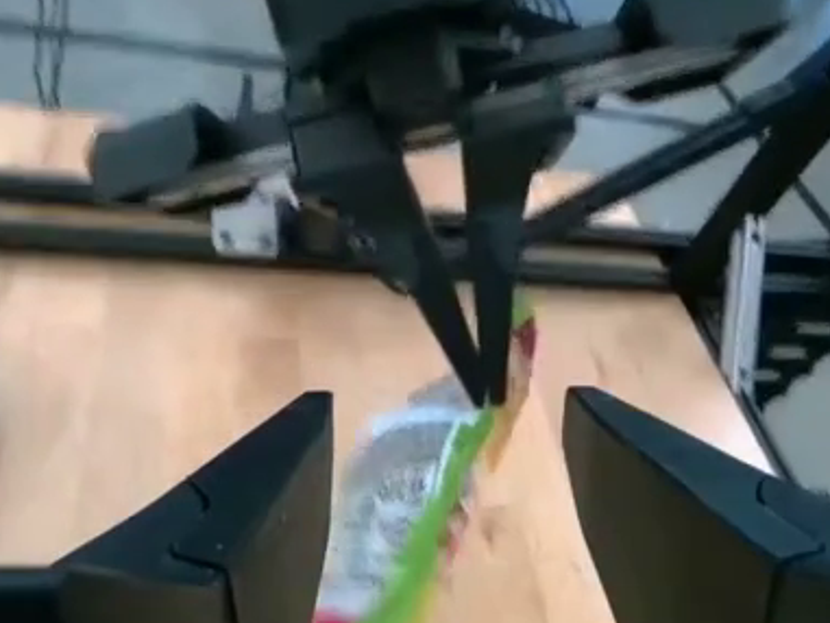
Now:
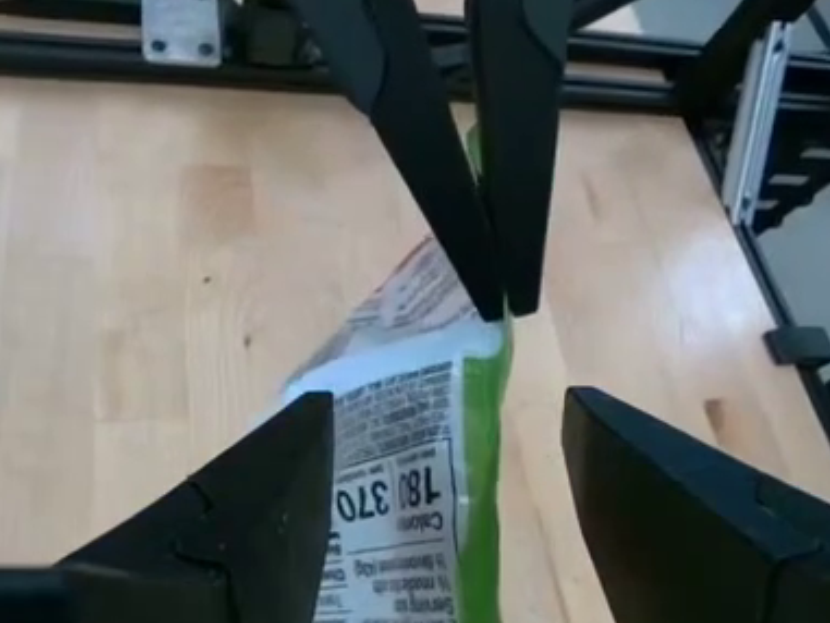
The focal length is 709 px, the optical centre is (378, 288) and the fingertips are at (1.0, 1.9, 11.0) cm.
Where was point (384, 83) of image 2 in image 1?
[424, 287]
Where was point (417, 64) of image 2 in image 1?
[432, 256]
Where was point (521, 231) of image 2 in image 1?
[496, 345]
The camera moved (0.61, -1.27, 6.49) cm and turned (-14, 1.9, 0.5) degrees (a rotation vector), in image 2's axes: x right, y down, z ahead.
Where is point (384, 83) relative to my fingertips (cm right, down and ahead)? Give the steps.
Match in image 1: (424, 287)
Lens distortion: small
Without the rotation = (424, 287) rotated by (14, -1.9, -0.5) degrees = (401, 110)
Disparity in y = 110 - 83 = 27 px
Pixels from centre = 110 - 288 = -178 px
Depth = (focal length · move down - pixels from centre · move ahead) / disparity = (709 · (-1.27) - (-178) · 6.49) / 27 = (-900.43 - (-1155.22)) / 27 = 254.79 / 27 = 9.4 cm
Right of the camera = (x - centre x) · depth / focal length = (384 - 378) · 9.4 / 709 = 0.1 cm
Down from the camera = (y - centre y) · depth / focal length = (83 - 288) · 9.4 / 709 = -2.7 cm
Offset = (right, down, depth) - fingertips = (0.1, -2.7, 9.4) - (1.0, 1.9, 11.0) = (-0.9, -4.6, -1.6) cm
Between the fingers? no
